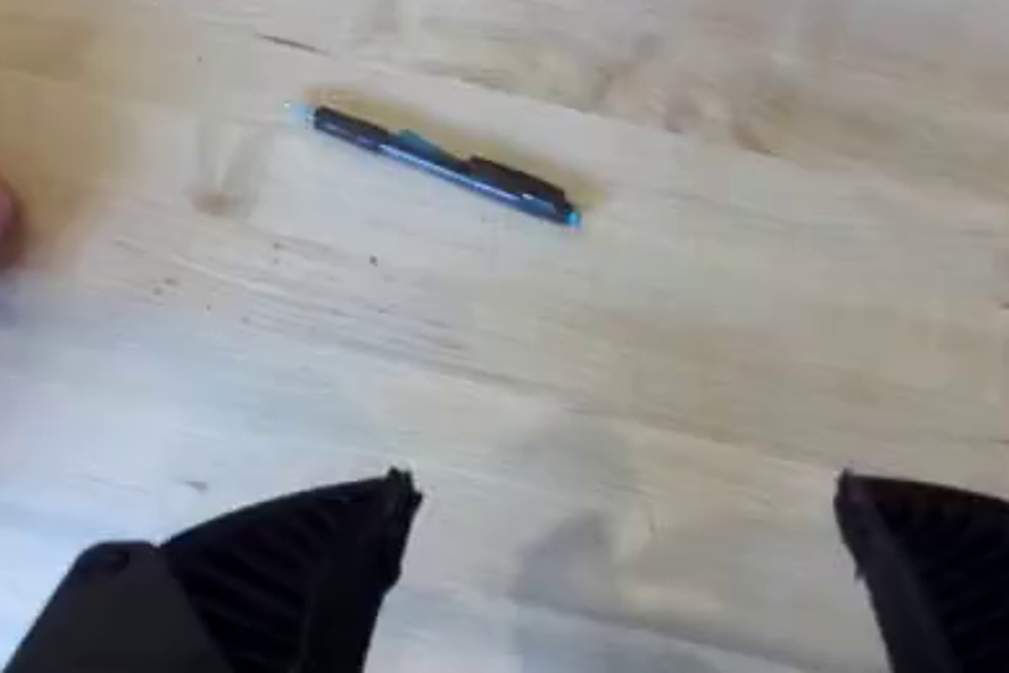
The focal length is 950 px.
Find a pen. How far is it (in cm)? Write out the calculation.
Pixel: (482, 174)
Opposite edges: (305, 106), (577, 213)
Span in pixels = √((577 − 305)² + (213 − 106)²) = 292 px
Actual span ≈ 13.8 cm
Distance = focal length × actual span ÷ span in pixels = 950 × 13.8 ÷ 292 = 44.9 cm
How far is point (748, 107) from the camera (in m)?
0.45
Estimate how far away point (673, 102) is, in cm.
44.6
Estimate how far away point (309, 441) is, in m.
0.43
